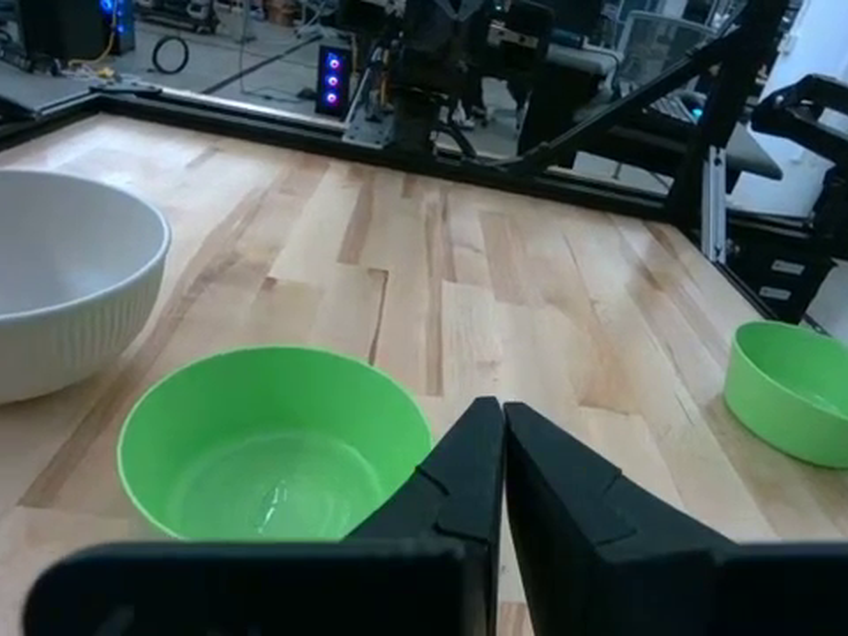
> Would moving the gripper 26cm in its pointing direction leave it still before the green bowl at <820, 416>? Reply YES or NO.
NO
> Measure how far the white bowl at <23, 249> is from the gripper's fingertips.
Approx. 32cm
> Which side would I find the green bowl at <820, 416> on relative to my fingers, left or right?
Right
